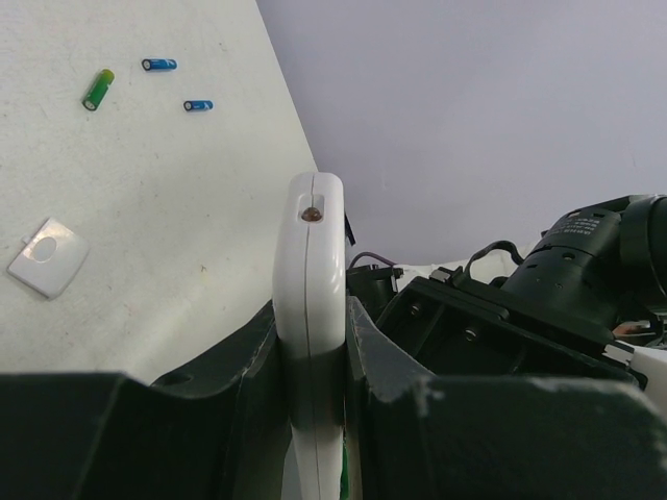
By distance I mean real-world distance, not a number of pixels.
Query: How far apart, point to point, are pixel (648, 442) and pixel (649, 305)?
Result: around 0.225 m
Query: Quick one: depth of pixel (164, 95)?
Result: around 0.411 m
Query: How far does the camera sit from pixel (648, 442)?
Result: around 0.030 m
Query: For this image, determine the depth of pixel (649, 305).
Result: around 0.207 m
Query: What's the distance to pixel (469, 184) from the camera position?
Result: around 0.769 m
